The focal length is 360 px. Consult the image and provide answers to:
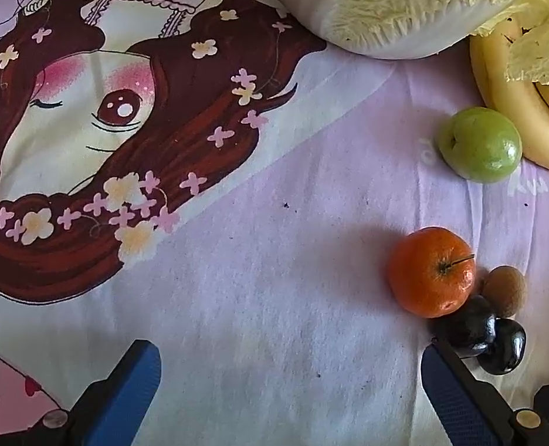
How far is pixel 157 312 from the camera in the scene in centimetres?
13.0

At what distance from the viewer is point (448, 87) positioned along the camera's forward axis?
18.3 centimetres

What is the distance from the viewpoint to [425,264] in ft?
0.418

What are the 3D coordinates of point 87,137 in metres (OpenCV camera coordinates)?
(-0.083, -0.039, 0.143)

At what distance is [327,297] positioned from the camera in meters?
0.142

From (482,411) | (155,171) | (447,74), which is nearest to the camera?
(482,411)

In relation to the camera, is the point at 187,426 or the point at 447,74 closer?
the point at 187,426

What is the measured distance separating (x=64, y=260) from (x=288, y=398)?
10.6cm

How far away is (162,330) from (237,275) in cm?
3.6

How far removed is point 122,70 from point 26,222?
0.272 ft

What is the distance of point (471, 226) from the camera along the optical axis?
164 mm

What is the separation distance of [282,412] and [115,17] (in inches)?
8.14

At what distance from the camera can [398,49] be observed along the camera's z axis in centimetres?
15.4

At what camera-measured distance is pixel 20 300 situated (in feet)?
0.395

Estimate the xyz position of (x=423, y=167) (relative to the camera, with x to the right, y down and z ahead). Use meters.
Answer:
(0.073, -0.028, 0.165)

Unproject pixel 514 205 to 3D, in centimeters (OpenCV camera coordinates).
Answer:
(13.8, -1.2, 17.4)

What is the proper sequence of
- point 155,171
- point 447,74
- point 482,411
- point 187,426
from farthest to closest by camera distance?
point 447,74 > point 155,171 > point 187,426 > point 482,411

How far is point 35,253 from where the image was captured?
0.416 ft

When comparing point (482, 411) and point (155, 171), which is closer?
point (482, 411)

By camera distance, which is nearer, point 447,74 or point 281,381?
point 281,381

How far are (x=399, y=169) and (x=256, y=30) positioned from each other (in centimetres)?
10.2

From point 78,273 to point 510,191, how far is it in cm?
22.5

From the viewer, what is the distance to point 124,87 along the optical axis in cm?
15.0
